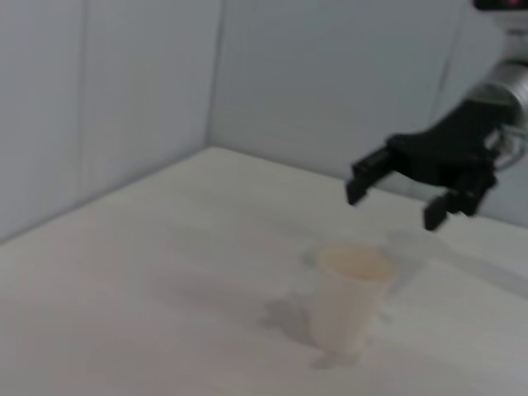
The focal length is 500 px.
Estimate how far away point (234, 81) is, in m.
0.913
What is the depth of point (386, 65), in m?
0.820
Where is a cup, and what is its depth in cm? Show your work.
Location: (351, 297)
Edge pixels: (338, 355), (361, 244)
Apparent size = √((361 - 338)² + (355 - 244)²) = 113 px
True size ≈ 10.2 cm
Distance from the camera = focal length · true size / apparent size = 500 · 10.2 / 113 = 45.1 cm
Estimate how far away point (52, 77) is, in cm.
52.8
